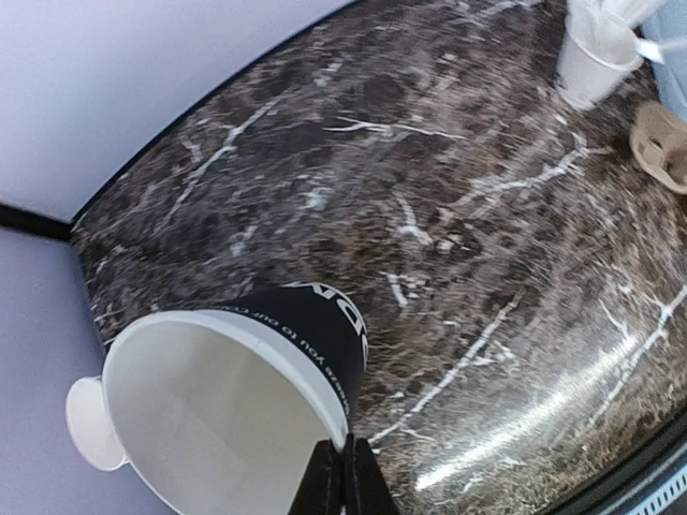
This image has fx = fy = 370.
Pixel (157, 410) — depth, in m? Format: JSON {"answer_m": 0.12}
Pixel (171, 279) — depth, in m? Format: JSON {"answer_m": 0.47}
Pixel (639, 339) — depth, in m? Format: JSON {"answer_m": 0.31}
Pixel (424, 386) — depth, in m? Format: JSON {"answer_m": 0.37}
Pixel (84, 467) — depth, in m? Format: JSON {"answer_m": 0.37}
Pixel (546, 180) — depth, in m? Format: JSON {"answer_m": 0.37}
